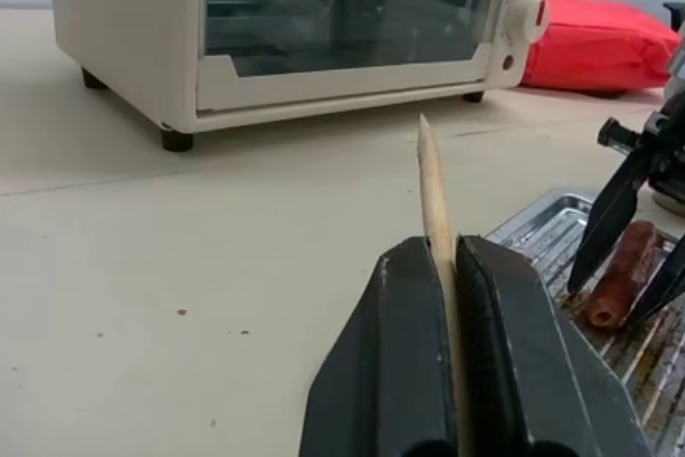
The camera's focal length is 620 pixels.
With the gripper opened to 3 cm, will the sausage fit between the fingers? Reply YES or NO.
YES

